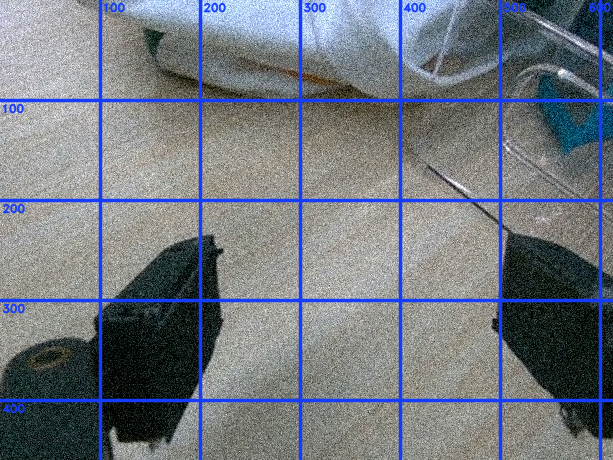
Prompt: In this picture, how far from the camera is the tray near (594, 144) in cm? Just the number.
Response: 20.1

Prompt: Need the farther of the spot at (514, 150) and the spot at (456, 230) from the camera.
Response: spot at (514, 150)

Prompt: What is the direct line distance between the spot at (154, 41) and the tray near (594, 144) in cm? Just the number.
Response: 22.7

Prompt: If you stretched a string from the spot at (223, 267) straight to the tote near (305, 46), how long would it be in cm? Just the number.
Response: 9.5

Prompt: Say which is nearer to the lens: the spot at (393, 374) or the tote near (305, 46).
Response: spot at (393, 374)

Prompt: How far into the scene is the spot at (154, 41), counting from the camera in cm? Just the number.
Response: 20.9

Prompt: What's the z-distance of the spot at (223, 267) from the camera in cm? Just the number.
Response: 15.7

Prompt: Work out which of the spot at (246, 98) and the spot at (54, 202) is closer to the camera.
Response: spot at (54, 202)

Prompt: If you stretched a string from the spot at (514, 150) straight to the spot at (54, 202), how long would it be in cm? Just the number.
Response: 20.4

